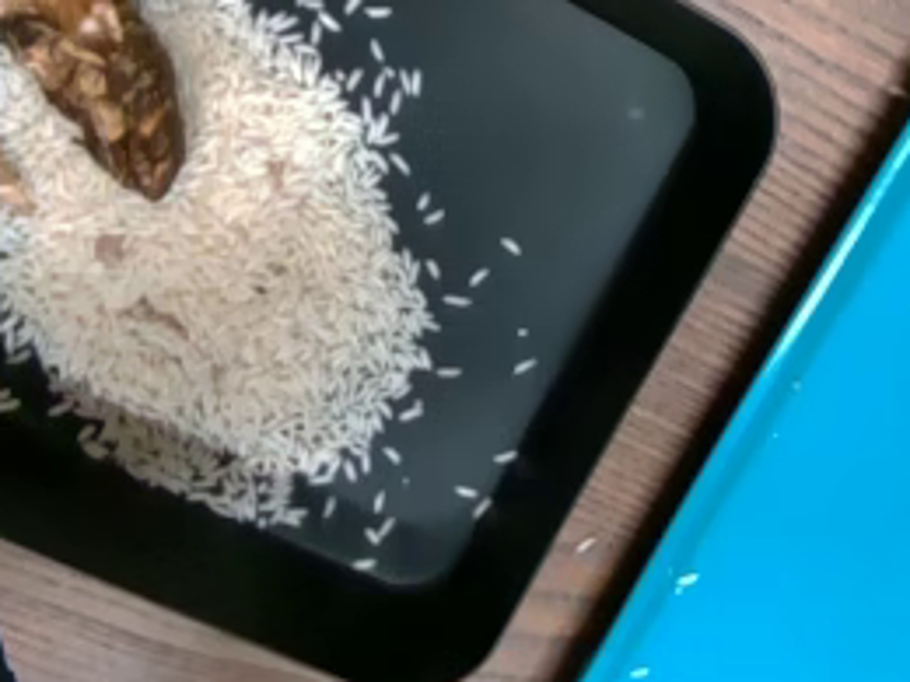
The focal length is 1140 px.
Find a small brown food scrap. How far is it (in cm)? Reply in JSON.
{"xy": [78, 33], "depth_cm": 25.9}
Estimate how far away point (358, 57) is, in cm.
28.7
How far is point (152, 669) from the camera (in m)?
0.32
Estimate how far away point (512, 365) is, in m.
0.31
